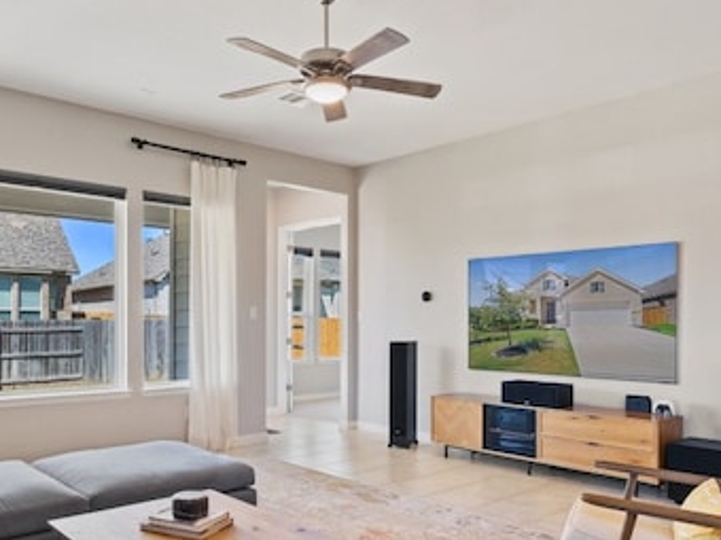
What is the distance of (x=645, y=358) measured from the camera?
5077 mm

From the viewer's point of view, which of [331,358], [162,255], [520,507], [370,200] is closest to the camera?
[520,507]

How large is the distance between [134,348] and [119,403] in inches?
19.6

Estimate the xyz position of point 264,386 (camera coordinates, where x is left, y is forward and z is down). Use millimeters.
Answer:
(1000, 6442, 1206)

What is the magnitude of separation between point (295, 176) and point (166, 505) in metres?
4.57

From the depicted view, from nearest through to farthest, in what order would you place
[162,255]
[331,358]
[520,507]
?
[520,507] < [162,255] < [331,358]

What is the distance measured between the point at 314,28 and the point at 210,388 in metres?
3.39

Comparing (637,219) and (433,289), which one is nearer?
(637,219)

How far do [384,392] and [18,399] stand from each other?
3.67 metres

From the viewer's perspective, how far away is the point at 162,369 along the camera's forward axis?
589 cm

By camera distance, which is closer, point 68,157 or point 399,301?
point 68,157

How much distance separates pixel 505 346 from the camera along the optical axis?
5943 mm

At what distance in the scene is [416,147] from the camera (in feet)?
21.9

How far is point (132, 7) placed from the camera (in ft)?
12.0

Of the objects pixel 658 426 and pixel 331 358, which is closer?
pixel 658 426

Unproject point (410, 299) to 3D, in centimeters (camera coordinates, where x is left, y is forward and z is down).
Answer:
(-51, 683, 33)

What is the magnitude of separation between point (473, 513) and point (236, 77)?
3.44 metres

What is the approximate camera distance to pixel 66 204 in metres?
5.40

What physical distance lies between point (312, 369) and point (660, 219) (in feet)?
19.3

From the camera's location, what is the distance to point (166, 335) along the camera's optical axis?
5.97m

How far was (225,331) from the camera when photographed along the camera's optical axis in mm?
6002

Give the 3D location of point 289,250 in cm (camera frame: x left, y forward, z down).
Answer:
(100, 887, -24)

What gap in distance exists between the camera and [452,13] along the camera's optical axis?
12.6 feet
